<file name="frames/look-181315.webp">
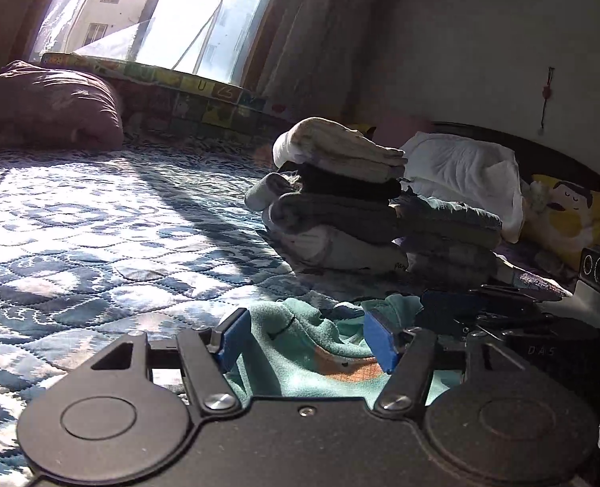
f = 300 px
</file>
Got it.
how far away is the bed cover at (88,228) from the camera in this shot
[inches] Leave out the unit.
12
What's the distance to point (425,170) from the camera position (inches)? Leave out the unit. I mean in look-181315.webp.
39
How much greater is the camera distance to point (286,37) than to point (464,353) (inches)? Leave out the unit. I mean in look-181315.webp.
55
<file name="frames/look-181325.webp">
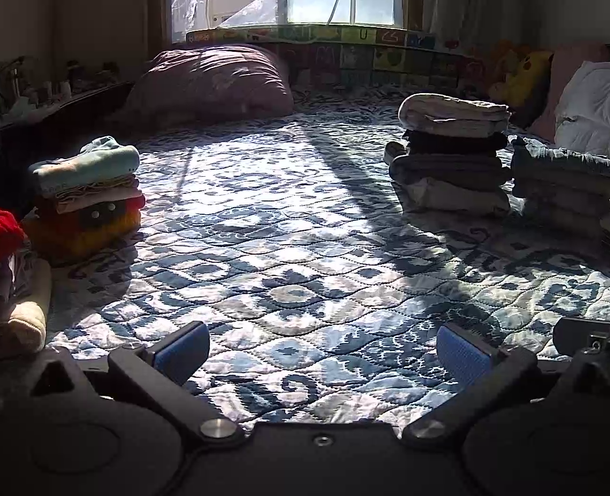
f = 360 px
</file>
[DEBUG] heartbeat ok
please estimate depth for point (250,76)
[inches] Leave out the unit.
51
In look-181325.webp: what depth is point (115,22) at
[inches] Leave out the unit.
61
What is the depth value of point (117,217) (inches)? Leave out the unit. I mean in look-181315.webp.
15
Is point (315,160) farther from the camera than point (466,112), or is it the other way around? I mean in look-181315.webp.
point (466,112)
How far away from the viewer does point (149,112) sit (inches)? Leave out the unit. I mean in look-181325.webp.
50
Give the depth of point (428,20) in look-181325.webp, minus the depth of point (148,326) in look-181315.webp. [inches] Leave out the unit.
53
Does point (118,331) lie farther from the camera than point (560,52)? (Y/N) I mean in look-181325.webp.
N
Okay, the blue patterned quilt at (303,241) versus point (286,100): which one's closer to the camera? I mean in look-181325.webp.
blue patterned quilt at (303,241)
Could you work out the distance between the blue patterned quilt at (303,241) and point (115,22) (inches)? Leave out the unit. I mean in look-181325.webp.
78
